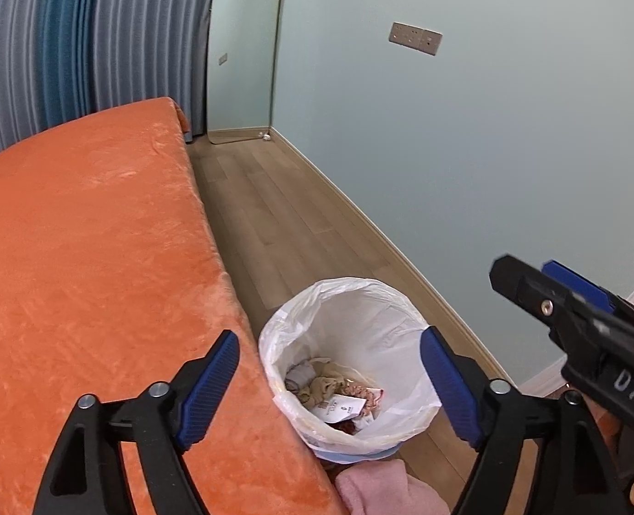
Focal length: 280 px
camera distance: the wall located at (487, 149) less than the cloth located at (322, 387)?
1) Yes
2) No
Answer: 2) No
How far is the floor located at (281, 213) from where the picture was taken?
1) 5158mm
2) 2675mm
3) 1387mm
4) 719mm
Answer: 3) 1387mm
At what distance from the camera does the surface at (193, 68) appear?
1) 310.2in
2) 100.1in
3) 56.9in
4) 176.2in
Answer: 3) 56.9in
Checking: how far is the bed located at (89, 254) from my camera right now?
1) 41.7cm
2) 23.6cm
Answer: 1) 41.7cm
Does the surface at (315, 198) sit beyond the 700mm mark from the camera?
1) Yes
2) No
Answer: 1) Yes
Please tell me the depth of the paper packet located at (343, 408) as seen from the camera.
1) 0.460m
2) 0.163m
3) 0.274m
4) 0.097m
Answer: 1) 0.460m
